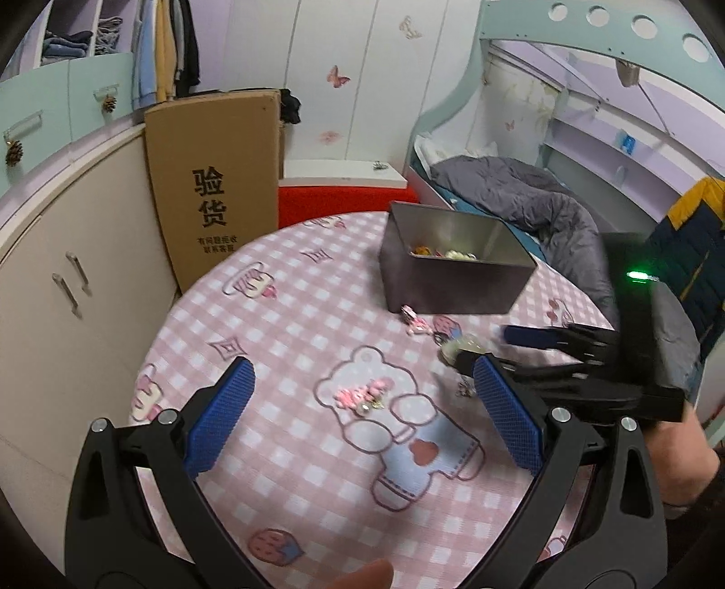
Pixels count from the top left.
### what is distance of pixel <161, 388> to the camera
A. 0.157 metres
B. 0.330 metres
A

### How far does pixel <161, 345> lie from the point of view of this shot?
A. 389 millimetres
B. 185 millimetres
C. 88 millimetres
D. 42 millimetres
B

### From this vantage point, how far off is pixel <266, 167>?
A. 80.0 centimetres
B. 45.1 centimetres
A

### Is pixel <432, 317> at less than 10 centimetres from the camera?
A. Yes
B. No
B

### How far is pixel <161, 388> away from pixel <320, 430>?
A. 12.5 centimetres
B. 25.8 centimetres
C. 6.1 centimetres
A

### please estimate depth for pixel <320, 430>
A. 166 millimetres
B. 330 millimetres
A

